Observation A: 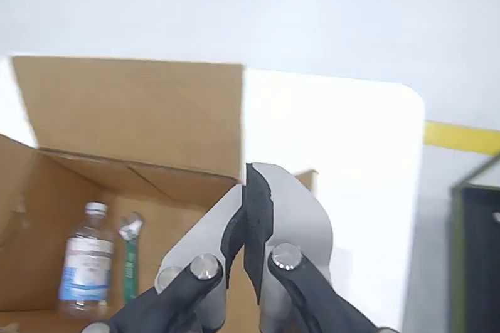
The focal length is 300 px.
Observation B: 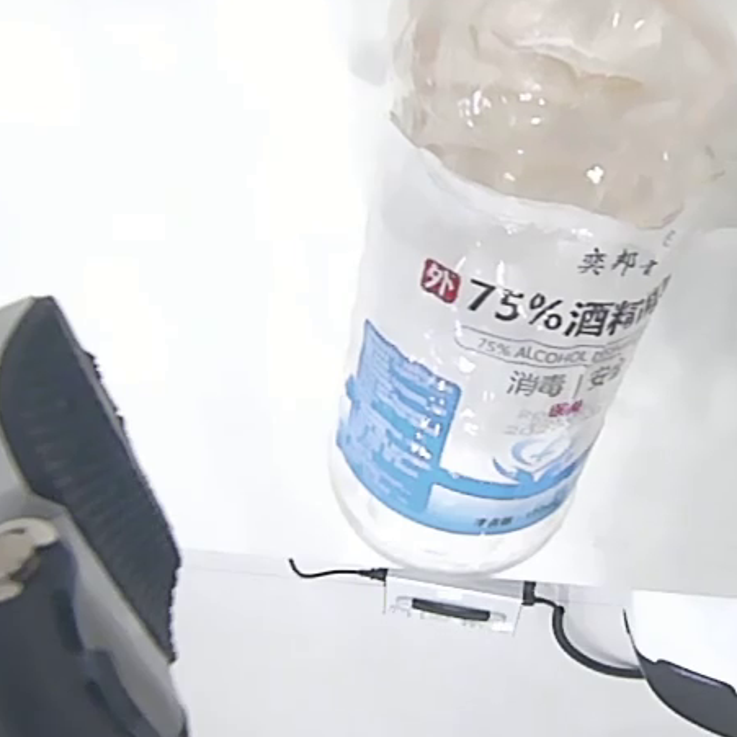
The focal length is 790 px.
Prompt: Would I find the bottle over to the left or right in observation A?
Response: Left.

